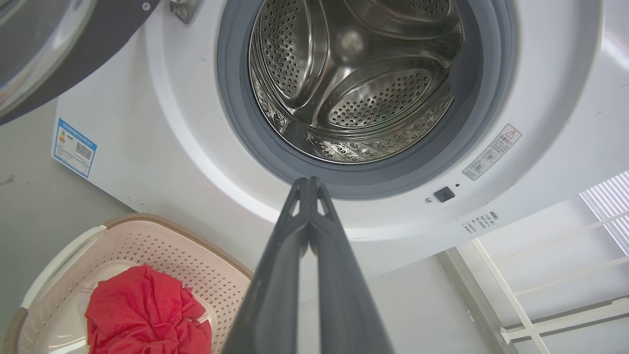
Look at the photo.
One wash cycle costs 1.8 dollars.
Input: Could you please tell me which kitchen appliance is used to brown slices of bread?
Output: A toaster
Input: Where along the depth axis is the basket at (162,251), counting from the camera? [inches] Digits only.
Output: 17.1
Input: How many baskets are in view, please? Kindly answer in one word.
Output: One
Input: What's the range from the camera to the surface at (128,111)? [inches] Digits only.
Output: 13.3
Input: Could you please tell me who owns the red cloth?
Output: I can't tell from the photo.
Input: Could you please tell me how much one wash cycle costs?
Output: 1.8 dollars
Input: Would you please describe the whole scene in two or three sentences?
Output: A white front-loading washing machine stands with its door open, showing an empty-looking metal drum. Near it is a pale pink basket with small holes, holding a bunched-up red cloth. The view is tilted, and two dark gripper fingers reach in from the bottom edge.
